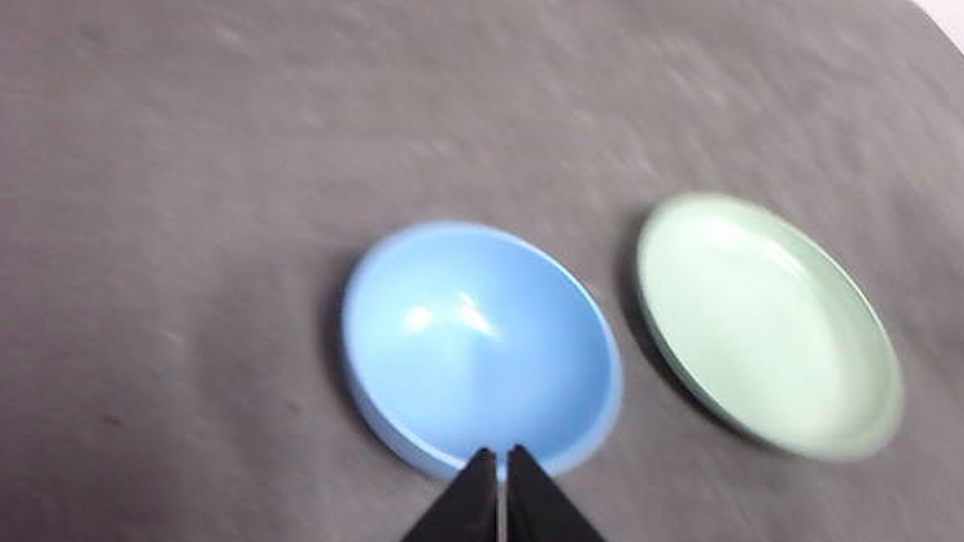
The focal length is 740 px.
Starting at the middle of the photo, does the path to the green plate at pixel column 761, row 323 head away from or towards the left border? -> away from
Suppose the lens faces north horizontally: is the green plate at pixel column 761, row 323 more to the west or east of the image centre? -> east
